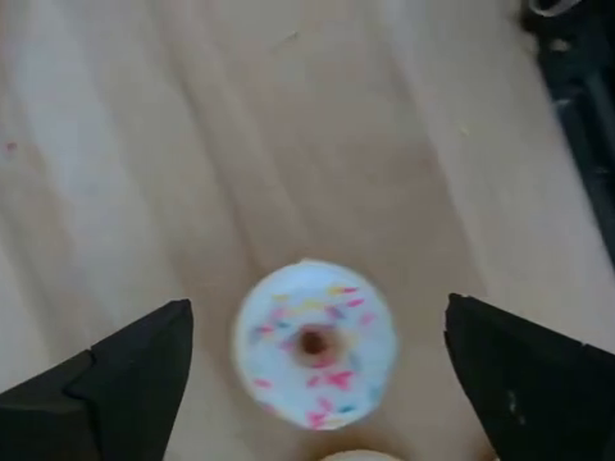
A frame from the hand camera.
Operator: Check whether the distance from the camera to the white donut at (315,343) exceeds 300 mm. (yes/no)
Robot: No.
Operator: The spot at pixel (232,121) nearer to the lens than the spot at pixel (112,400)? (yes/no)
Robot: No.
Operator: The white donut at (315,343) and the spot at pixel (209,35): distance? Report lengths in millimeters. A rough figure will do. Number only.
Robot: 107
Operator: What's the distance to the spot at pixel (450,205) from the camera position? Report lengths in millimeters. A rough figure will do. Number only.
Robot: 149
